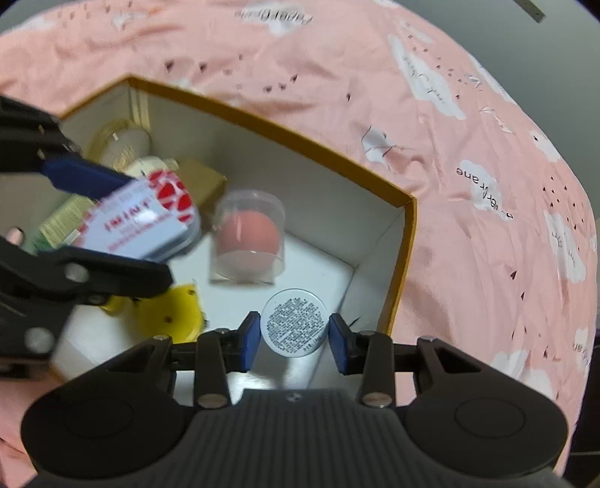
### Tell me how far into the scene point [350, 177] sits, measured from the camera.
Around 21.1 cm.

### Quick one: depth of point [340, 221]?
Point [340, 221] sits about 24.8 cm away.

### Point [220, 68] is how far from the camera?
About 31.3 cm from the camera.

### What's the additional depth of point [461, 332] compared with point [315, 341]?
Around 8.4 cm, I think.

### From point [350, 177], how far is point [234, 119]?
Roughly 10.7 cm in a straight line.

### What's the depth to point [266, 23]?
Looks like 41.0 cm.

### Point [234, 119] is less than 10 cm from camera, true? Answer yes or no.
no

